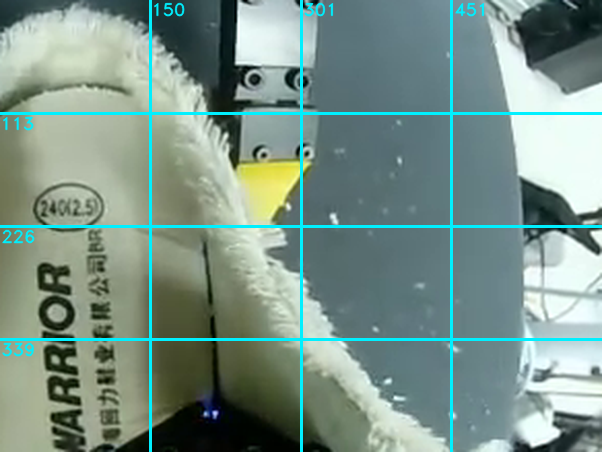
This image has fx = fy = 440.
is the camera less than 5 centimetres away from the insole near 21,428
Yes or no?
No
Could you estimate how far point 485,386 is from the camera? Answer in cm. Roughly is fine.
Estimated at 21 centimetres.
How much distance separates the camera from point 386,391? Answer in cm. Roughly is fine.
Somewhere near 17 centimetres.
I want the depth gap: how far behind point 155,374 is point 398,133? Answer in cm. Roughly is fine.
Point 398,133 is farther by 10 centimetres.
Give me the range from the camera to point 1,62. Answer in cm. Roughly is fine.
About 7 centimetres from the camera.
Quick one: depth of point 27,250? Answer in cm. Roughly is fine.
Roughly 9 centimetres from the viewpoint.
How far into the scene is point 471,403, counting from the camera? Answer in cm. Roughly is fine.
20 centimetres, roughly.
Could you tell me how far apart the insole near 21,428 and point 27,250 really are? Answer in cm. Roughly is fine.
Looks like 4 centimetres.
